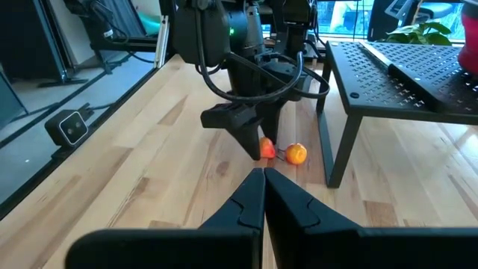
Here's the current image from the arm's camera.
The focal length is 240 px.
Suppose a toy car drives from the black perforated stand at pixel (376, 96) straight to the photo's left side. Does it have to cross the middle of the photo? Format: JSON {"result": "yes"}
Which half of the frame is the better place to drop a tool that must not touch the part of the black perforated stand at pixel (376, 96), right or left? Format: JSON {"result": "left"}
